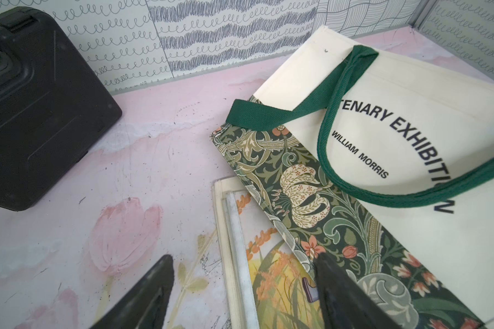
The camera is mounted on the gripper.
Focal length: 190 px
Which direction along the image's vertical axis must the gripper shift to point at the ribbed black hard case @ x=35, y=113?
up

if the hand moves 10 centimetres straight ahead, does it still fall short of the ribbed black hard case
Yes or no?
yes

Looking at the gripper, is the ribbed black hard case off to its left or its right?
left

